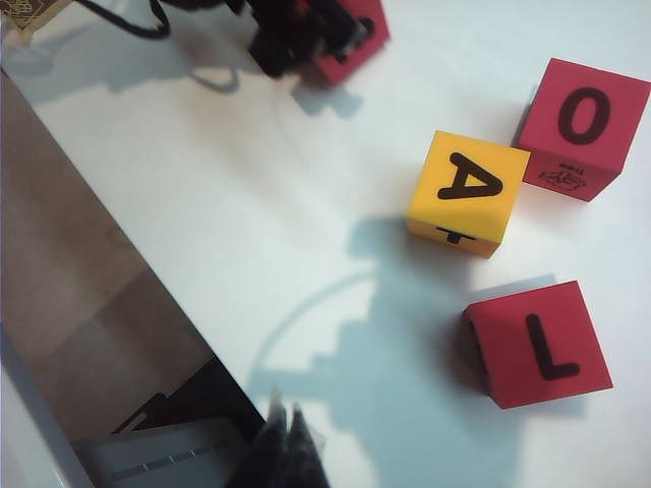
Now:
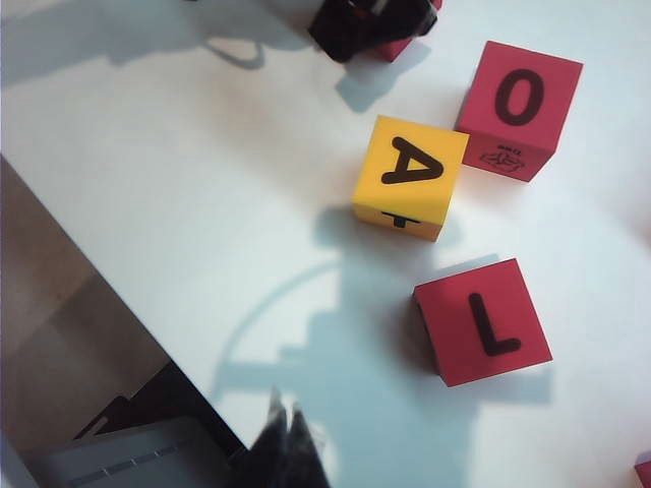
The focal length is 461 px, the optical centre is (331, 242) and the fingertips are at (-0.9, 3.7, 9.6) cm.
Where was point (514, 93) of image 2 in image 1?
[578, 112]
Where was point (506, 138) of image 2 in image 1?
[569, 157]
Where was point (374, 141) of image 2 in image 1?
[431, 157]
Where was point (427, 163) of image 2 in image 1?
[486, 179]
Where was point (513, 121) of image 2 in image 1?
[577, 140]
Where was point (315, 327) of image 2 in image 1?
[355, 338]
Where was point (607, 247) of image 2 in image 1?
out of view
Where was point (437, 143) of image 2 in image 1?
[497, 160]
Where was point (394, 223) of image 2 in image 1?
[447, 238]
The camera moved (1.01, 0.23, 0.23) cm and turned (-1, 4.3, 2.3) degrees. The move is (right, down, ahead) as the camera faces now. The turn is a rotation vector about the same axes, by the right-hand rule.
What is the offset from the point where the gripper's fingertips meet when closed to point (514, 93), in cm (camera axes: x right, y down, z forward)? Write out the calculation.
Match in image 1: (578, 112)
Lens distortion: small
Corrected for the turn = (578, 112) rotated by (1, -4.3, -2.3) degrees = (531, 99)
Shift in x = 531 − 514 = 17 px
Pixels from centre = 531 − 331 = 200 px
Depth = (focal length × move right − pixels from centre × move ahead) / shift = (461 × 1.01 − 200 × 0.23) / 17 = (465.61 − 46) / 17 = 419.61 / 17 = 24.7 cm
Right of the camera = (x − centre x) × depth / focal length = (514 − 331) × 24.7 / 461 = 9.8 cm
Down from the camera = (y − centre y) × depth / focal length = (93 − 242) × 24.7 / 461 = -8.0 cm
From the fingertips = (right, down, depth) − fingertips = (9.8, -8.0, 24.7) − (-0.9, 3.7, 9.6) = (10.7, -11.7, 15.1) cm
Between the fingers? no
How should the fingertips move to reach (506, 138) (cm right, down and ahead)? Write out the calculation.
Match in image 1: (569, 157)
Lens distortion: small
Corrected for the turn = (569, 157) rotated by (1, -4.3, -2.3) degrees = (524, 143)
Shift in x = 524 − 506 = 18 px
Pixels from centre = 524 − 331 = 193 px
Depth = (focal length × move right − pixels from centre × move ahead) / shift = (461 × 1.01 − 193 × 0.23) / 18 = (465.61 − 44.39) / 18 = 421.22 / 18 = 23.4 cm
Right of the camera = (x − centre x) × depth / focal length = (506 − 331) × 23.4 / 461 = 8.9 cm
Down from the camera = (y − centre y) × depth / focal length = (138 − 242) × 23.4 / 461 = -5.3 cm
From the fingertips = (right, down, depth) − fingertips = (8.9, -5.3, 23.4) − (-0.9, 3.7, 9.6) = (9.8, -9.0, 13.8) cm
Between the fingers? no
